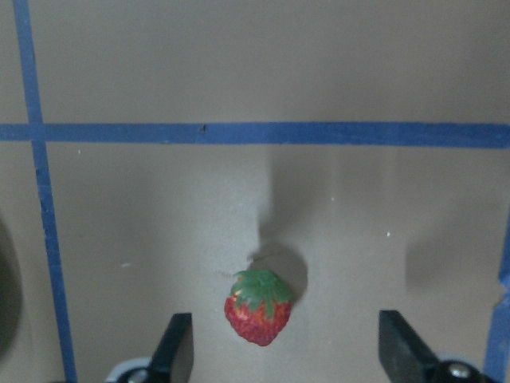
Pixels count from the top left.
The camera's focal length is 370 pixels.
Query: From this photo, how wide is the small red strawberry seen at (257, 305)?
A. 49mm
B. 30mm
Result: B
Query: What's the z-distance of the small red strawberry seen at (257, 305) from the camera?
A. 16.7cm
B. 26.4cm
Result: A
